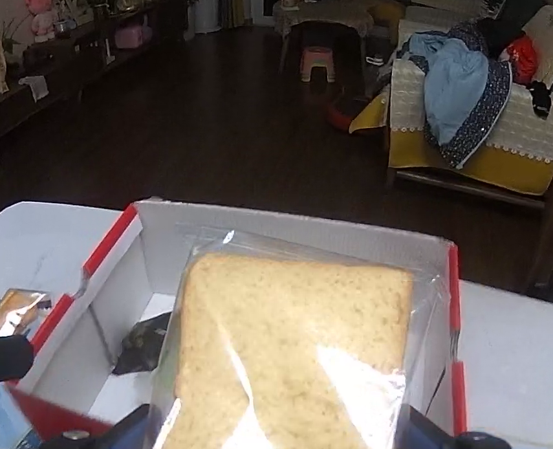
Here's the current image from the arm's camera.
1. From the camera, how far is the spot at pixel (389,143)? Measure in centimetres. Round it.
190 cm
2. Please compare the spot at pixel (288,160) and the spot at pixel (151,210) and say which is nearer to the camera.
the spot at pixel (151,210)
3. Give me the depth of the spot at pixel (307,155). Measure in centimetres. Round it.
232 cm
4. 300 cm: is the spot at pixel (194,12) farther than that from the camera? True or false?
true
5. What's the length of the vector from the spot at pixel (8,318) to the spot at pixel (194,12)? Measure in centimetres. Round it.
471 cm
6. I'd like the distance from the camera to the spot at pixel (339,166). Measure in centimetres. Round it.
222 cm
